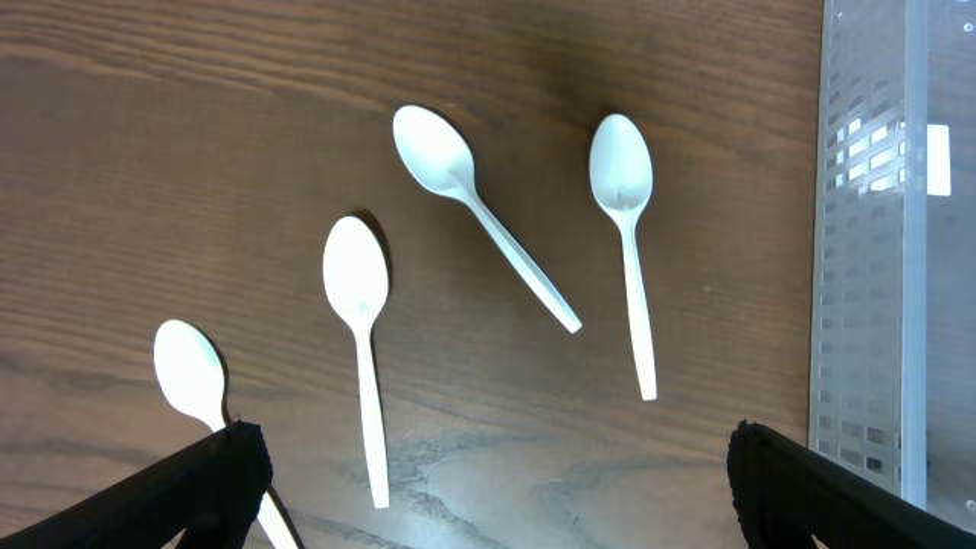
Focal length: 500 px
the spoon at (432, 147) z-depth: 30.0 cm.
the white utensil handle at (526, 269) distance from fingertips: 20.8 cm.
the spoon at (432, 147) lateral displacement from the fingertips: Left by 3.6 cm.
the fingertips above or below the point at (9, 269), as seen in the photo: Below.
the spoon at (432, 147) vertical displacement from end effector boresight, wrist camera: Up by 1.0 cm.
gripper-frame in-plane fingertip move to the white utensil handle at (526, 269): Right by 2.1 cm, then down by 5.6 cm.
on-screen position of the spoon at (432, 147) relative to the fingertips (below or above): Above.
